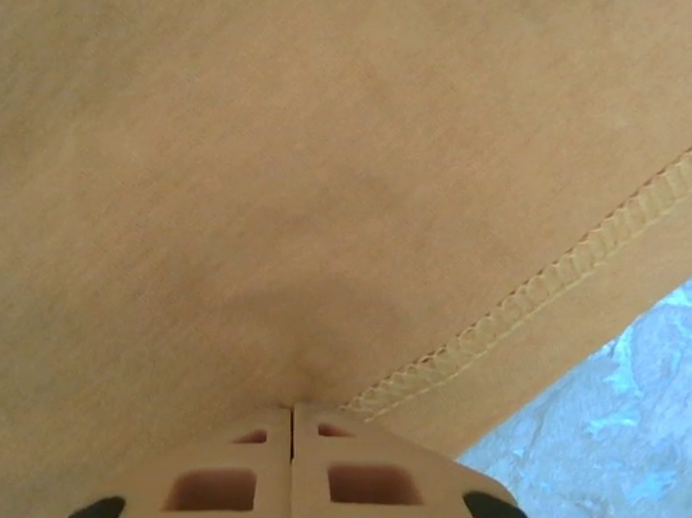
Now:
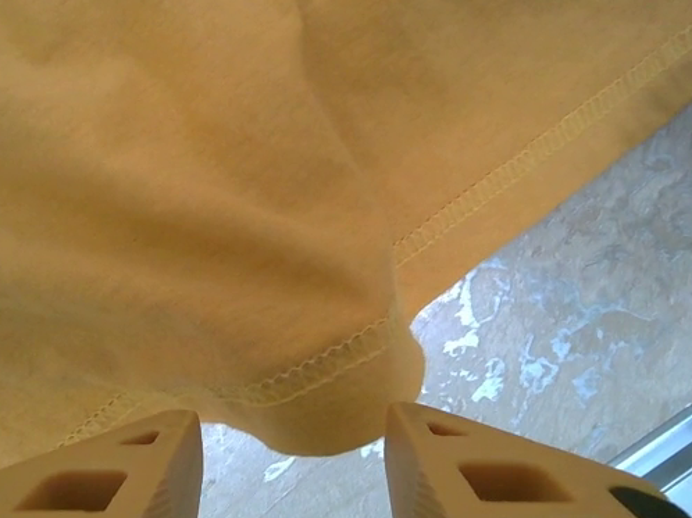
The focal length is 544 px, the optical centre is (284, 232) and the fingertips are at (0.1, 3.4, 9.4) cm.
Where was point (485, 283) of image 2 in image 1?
[658, 331]
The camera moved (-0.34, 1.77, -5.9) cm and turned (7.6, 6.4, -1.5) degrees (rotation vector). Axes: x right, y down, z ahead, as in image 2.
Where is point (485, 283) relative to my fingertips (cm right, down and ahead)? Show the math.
Match in image 1: (658, 331)
Lens distortion: small
With the camera's turn undone = (658, 331) rotated by (-7.6, -6.4, 1.5) degrees = (582, 407)
Parallax in y = 407 - 283 = 124 px
Pixels from centre = 407 - 232 = 175 px
Depth = (focal length * move down - pixels from centre * move ahead) / parallax = (544 * 1.77 - 175 * (-5.9)) / 124 = (962.88 - (-1032.5)) / 124 = 1995.38 / 124 = 16.1 cm
Right of the camera = (x - centre x) * depth / focal length = (485 - 284) * 16.1 / 544 = 5.9 cm
Down from the camera = (y - centre y) * depth / focal length = (283 - 232) * 16.1 / 544 = 1.5 cm
Offset = (right, down, depth) - fingertips = (5.9, 1.5, 16.1) - (0.1, 3.4, 9.4) = (5.8, -1.9, 6.7) cm
Between the fingers? no
